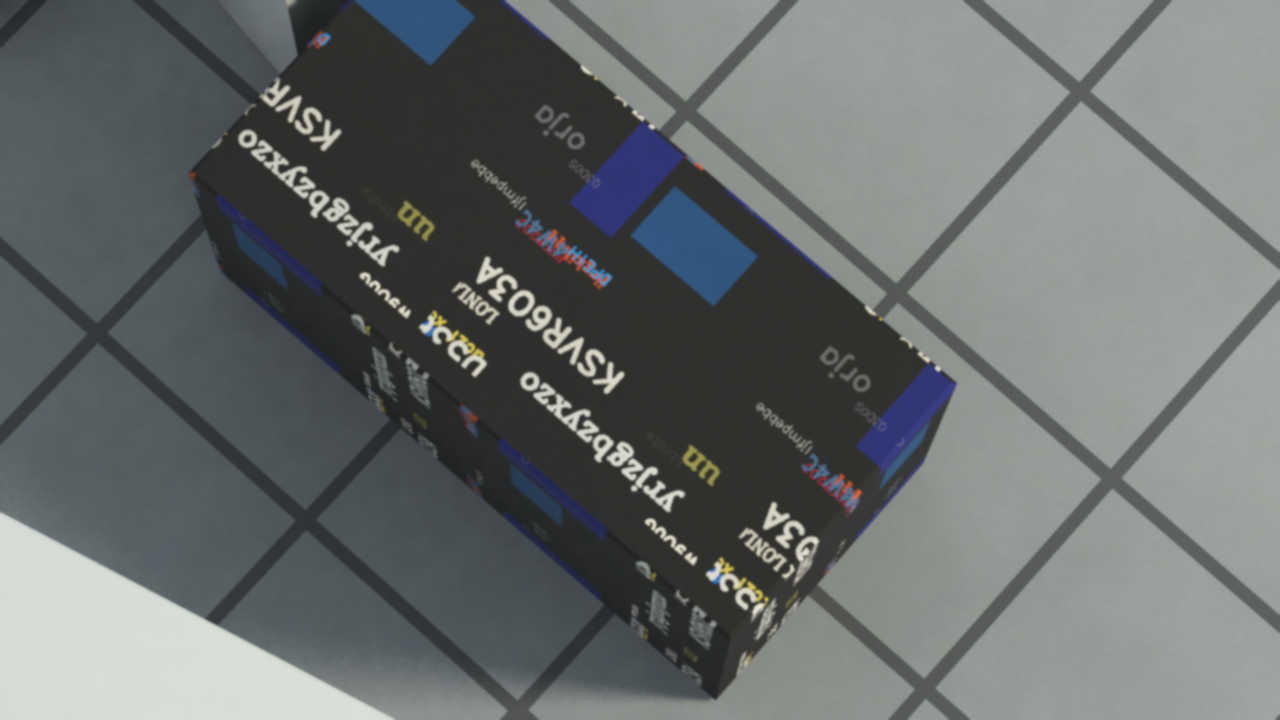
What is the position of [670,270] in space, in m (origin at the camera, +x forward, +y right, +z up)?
(0.762, 0.005, 0.016)

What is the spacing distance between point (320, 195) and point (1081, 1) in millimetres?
176

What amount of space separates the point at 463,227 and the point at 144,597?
20.5cm

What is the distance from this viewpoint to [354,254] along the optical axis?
0.76m

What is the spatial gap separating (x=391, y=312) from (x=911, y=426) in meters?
0.09

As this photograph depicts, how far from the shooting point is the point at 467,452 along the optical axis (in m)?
0.79

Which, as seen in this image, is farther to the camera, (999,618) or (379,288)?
(999,618)

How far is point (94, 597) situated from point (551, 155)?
216 millimetres

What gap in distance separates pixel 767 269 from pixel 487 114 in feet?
0.19

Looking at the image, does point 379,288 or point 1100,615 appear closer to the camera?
point 379,288

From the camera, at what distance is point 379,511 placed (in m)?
0.83

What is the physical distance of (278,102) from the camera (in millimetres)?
767

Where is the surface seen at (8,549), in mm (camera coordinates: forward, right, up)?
(570, -84, -25)

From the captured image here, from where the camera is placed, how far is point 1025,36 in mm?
851

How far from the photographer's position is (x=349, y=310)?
2.491 ft

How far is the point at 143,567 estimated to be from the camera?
2.705 feet

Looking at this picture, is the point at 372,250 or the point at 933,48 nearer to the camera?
the point at 372,250

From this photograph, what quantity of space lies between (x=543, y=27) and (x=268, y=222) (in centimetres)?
10.8

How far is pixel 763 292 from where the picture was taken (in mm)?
761

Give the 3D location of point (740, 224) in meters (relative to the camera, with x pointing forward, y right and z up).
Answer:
(0.764, 0.018, 0.024)

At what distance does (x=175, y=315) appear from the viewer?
0.84 m
